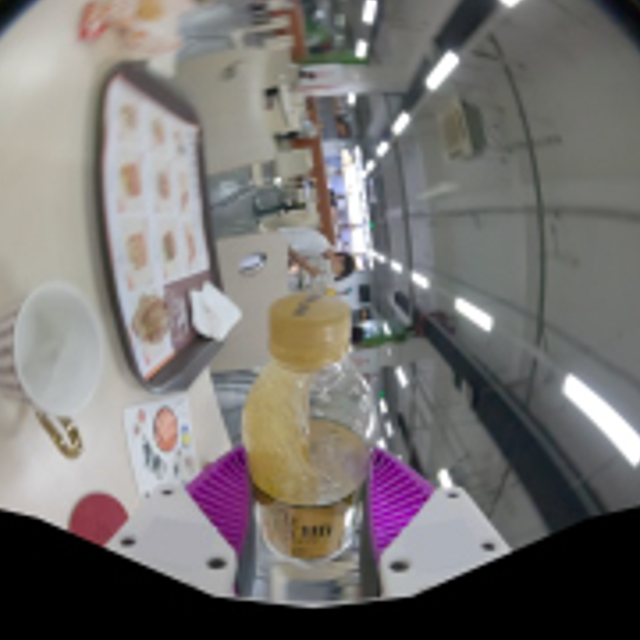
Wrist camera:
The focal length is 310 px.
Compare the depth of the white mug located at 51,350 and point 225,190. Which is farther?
point 225,190
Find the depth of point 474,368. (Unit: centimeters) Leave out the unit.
432.4
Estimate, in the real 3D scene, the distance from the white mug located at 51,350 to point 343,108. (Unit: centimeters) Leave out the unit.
793.2
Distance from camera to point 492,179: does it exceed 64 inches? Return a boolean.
True
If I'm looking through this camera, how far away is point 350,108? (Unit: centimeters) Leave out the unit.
617.3
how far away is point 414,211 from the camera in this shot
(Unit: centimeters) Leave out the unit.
640.3
